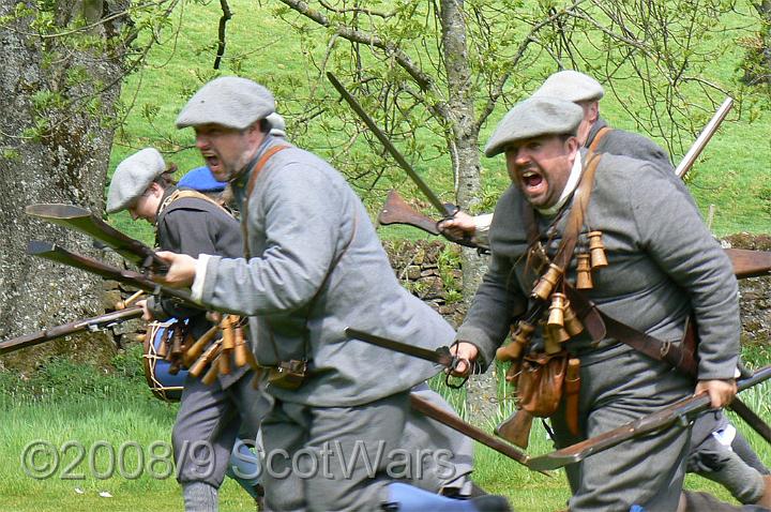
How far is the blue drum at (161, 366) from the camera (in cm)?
1260.9
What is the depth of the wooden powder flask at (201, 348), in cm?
1163.3
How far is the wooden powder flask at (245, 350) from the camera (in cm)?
1004.7
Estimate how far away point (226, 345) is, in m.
10.352
